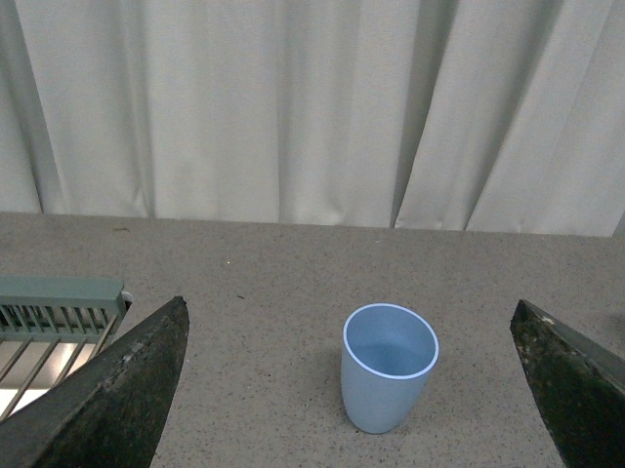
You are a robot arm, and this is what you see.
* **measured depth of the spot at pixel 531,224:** 676 mm
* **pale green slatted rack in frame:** yes
